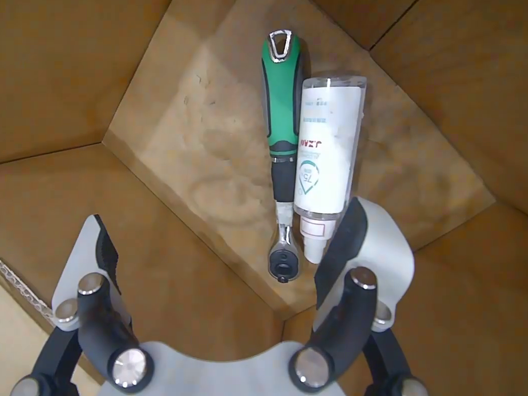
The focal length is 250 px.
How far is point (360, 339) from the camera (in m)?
0.06
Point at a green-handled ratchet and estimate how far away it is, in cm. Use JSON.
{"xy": [281, 115], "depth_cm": 18.1}
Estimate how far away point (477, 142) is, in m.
0.14
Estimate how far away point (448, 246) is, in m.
0.18
